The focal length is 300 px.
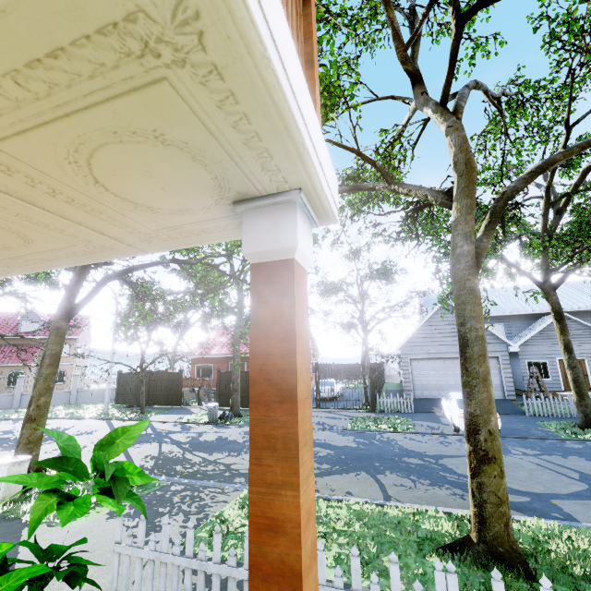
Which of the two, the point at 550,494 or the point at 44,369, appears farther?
the point at 44,369

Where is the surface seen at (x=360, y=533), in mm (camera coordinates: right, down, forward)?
(1215, 4438, 5516)

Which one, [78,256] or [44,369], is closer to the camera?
[78,256]

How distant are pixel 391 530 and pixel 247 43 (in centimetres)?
732

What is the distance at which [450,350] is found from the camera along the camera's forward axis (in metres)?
18.5

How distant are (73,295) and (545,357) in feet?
91.4

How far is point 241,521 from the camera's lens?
233 inches

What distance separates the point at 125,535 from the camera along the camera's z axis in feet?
18.2

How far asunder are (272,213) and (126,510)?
8.35m

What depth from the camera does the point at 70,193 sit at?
38.7 inches

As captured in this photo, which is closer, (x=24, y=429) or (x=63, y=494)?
(x=63, y=494)

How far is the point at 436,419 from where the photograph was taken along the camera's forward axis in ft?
49.2

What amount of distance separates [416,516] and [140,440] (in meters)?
11.5

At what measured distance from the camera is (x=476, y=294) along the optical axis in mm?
5277

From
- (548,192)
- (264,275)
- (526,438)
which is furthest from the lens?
(548,192)

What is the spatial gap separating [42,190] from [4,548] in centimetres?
221

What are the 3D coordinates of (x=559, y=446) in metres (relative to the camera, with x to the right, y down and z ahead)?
(9.42, 5.39, 10.55)

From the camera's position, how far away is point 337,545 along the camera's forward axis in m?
5.15

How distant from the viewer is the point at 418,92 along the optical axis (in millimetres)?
7242

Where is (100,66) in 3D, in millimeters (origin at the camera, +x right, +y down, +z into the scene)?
(-374, -440, 566)

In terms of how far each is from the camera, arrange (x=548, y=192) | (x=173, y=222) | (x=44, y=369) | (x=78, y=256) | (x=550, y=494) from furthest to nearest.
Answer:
1. (x=548, y=192)
2. (x=44, y=369)
3. (x=550, y=494)
4. (x=78, y=256)
5. (x=173, y=222)

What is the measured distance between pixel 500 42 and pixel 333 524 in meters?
13.6

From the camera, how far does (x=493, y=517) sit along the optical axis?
15.3 feet
